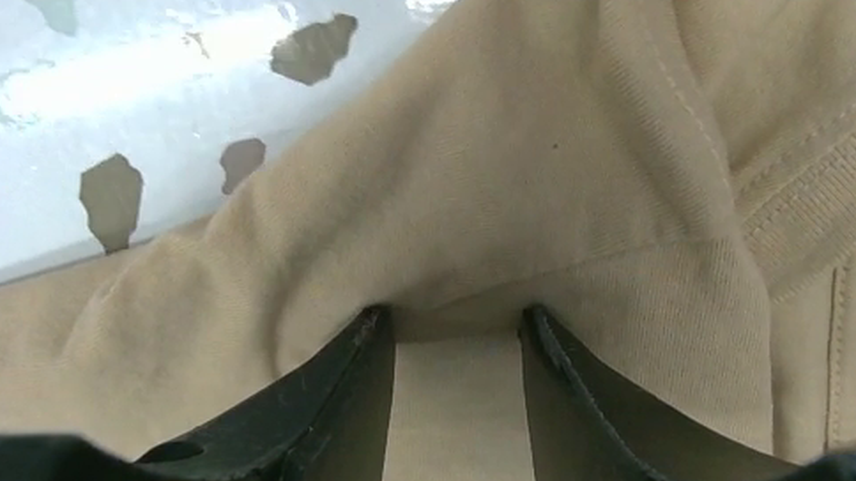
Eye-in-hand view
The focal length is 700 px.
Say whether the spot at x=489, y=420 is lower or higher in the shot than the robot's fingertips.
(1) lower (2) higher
(1) lower
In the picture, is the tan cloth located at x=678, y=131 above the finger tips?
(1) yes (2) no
(1) yes
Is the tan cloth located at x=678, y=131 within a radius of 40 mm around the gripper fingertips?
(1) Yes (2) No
(2) No
